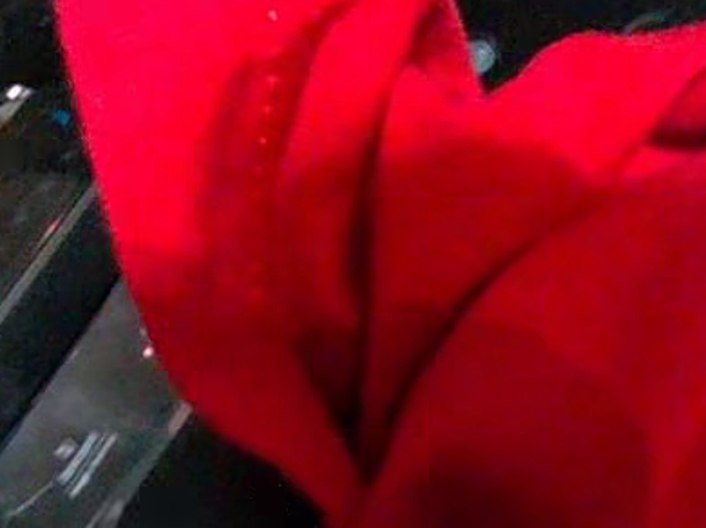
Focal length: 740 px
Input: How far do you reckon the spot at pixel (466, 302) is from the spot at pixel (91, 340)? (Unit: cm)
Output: 40.0 cm.
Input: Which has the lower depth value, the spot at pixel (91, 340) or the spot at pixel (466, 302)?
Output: The spot at pixel (466, 302).
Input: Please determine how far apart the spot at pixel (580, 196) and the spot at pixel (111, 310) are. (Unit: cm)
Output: 40.3 cm.
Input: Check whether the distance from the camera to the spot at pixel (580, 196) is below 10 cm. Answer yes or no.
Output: Yes.
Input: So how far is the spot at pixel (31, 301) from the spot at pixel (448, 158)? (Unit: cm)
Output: 38.5 cm.
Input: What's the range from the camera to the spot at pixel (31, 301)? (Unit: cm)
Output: 39.8 cm.
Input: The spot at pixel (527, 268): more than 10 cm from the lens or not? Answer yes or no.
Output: No.
